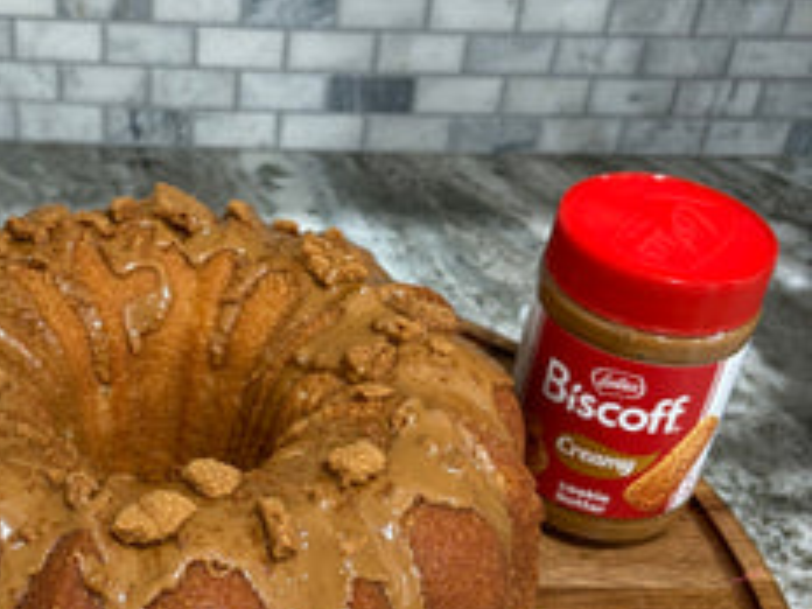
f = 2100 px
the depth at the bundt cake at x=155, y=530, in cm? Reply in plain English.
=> The estimated depth of the bundt cake at x=155, y=530 from the camera is 62.4 centimetres.
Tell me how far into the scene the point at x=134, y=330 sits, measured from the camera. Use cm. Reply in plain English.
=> The depth of the point at x=134, y=330 is 73.6 centimetres.
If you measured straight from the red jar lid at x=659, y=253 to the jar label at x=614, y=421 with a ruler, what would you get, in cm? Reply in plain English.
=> The direct distance between the red jar lid at x=659, y=253 and the jar label at x=614, y=421 works out to 6.1 centimetres.
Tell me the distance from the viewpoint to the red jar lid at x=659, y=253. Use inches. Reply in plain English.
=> In camera coordinates, the red jar lid at x=659, y=253 has a depth of 27.4 inches.
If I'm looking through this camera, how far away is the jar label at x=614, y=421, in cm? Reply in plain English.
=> From where the picture was taken, the jar label at x=614, y=421 is about 71.8 centimetres away.
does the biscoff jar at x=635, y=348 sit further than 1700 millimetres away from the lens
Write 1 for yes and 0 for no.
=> 0
